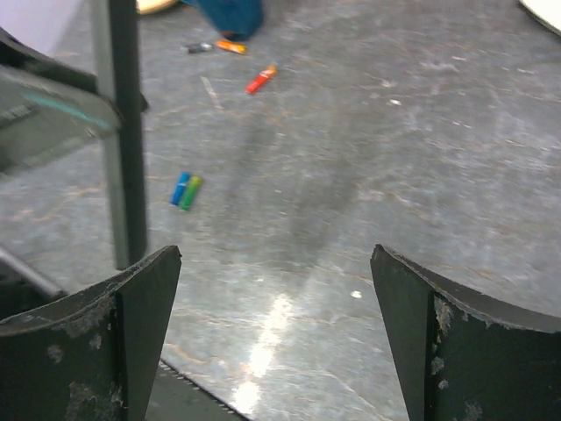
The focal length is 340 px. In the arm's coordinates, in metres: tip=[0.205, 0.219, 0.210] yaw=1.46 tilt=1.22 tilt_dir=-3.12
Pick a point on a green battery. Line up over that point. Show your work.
Green battery: pixel (195, 181)
Spot straight below the gripper: (347, 290)
Error right in the image ≈ -0.169 m
Error up in the image ≈ 0.132 m
Image right, in the arm's axes = (cos(yaw), sin(yaw)) = (cos(1.46), sin(1.46)) = (0.111, 0.994)
Image up, in the arm's axes = (-sin(yaw), cos(yaw)) = (-0.994, 0.111)
Move = error right * image right + error up * image up = -0.169 * (0.111, 0.994) + 0.132 * (-0.994, 0.111) = (-0.150, -0.153) m
Target = tip + move = (0.205, 0.219) + (-0.150, -0.153) = (0.055, 0.066) m
Length of the move = sqrt((-0.150)^2 + (-0.153)^2) = 0.214 m
Lined up to begin with (within 0.02 m)? 0.214 >= 0.02, so no
